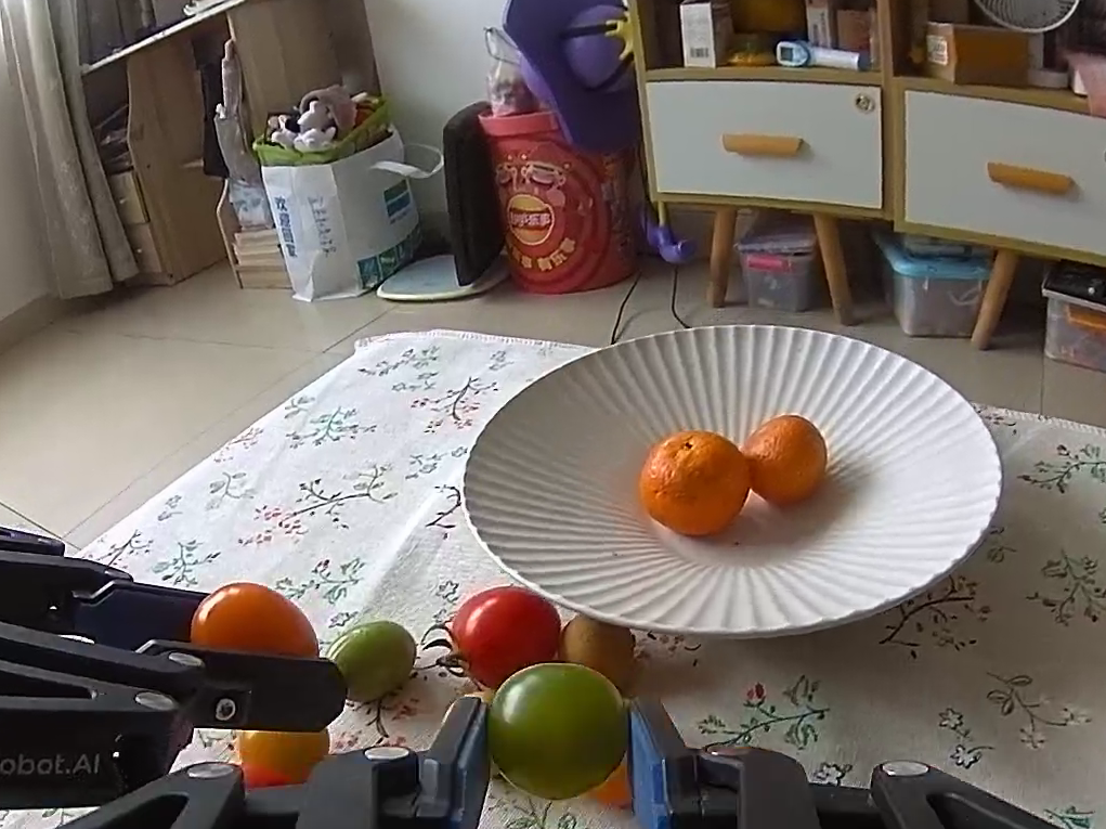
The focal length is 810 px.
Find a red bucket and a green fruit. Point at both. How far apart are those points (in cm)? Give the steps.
Red bucket: at (564, 201), depth ≈ 133.5 cm
Green fruit: at (559, 720), depth ≈ 13.6 cm
Offset in the image plane ≈ 60.8 cm
Depth offset = 133.5 - 13.6 = 119.9 cm
Distance = √(offset in the image plane² + depth offset²) = √(60.8² + 119.9²) = 134.4 cm
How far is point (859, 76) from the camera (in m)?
0.924
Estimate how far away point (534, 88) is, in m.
1.214
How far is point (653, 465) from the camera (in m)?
0.312
